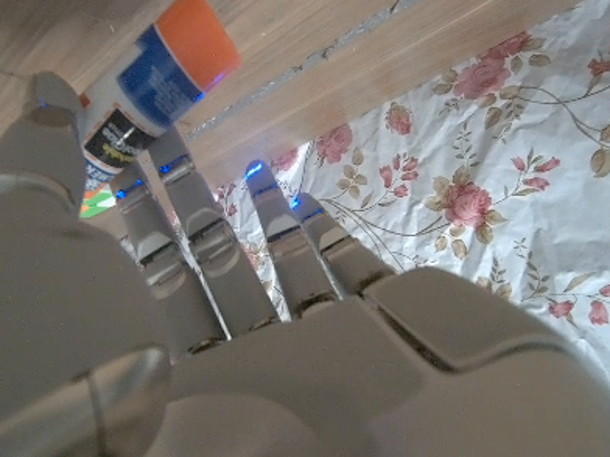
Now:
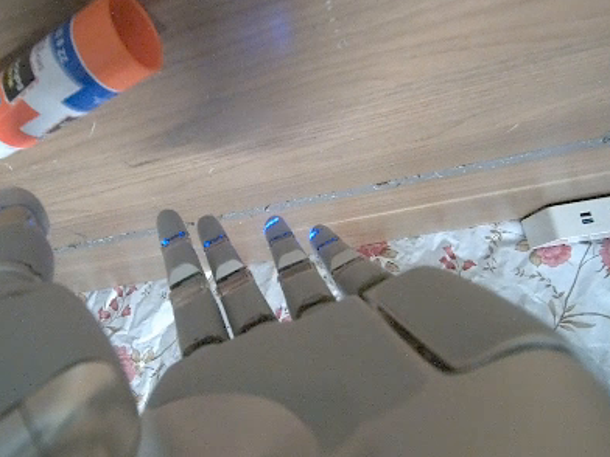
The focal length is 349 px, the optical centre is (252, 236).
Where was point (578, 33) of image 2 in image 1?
out of view
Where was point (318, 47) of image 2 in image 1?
out of view
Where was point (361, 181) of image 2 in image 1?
out of view
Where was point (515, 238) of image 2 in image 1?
out of view
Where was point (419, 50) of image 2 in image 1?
out of view
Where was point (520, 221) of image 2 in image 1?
out of view
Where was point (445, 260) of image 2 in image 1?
out of view
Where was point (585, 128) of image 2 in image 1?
out of view
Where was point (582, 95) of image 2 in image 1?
out of view
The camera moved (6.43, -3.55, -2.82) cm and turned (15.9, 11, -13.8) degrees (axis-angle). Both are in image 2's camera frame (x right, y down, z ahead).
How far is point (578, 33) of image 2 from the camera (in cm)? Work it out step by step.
In image 1: out of view, so can't triangulate
Estimated depth ≈ 17.0 cm
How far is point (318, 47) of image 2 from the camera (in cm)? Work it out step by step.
In image 1: out of view, so can't triangulate
Estimated depth ≈ 15.3 cm
